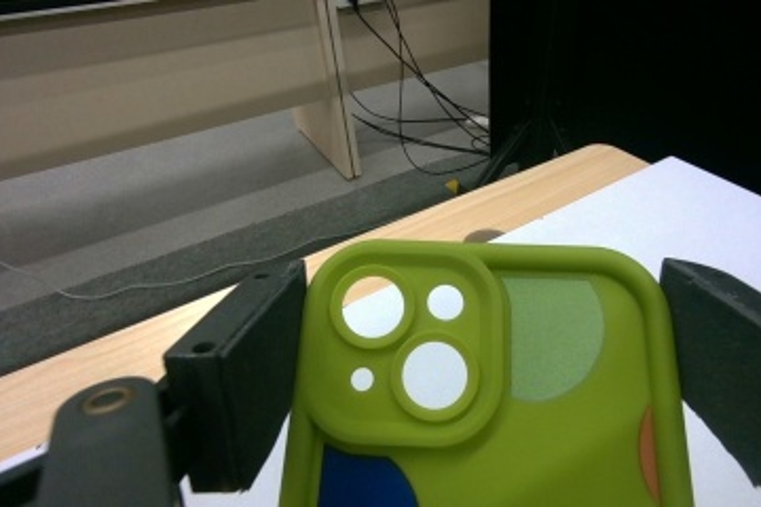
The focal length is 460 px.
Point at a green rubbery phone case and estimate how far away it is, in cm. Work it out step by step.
Pixel: (489, 391)
Endpoints: (297, 373), (675, 373)
Size in pixels = 675 - 297 = 378 px
True size ≈ 7.0 cm
Distance = focal length * true size / size in pixels = 460 * 7.0 / 378 = 8.5 cm
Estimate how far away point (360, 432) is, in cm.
8.4
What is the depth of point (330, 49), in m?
1.414
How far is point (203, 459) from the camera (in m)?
0.067
